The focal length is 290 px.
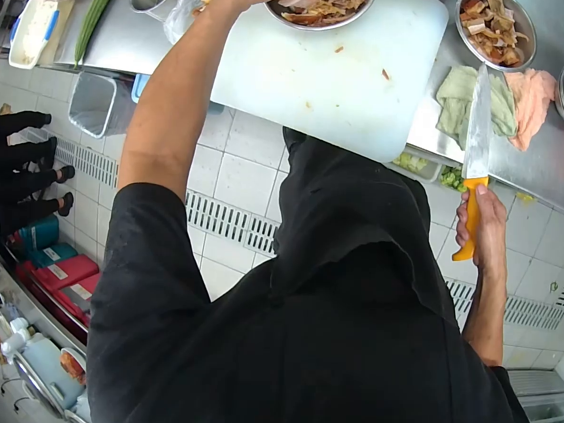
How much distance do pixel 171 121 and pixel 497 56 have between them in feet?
1.780

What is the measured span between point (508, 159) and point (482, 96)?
0.185 m

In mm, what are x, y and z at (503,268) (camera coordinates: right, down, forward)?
(315, 88, 326)

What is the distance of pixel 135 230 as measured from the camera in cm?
21.9

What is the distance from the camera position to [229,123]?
142.5cm

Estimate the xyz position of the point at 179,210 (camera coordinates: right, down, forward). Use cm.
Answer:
(-9.6, 0.0, 25.9)

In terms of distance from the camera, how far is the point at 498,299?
0.326m

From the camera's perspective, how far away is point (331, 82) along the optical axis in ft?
1.536

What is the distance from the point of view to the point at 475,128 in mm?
357

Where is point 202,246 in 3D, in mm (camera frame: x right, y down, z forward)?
(-467, 205, 1648)

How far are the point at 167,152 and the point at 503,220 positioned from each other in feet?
1.445

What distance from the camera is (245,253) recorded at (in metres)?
1.560

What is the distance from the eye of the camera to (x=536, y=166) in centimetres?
41.7

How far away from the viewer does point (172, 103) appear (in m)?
0.271

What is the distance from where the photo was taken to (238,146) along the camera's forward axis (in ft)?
4.784
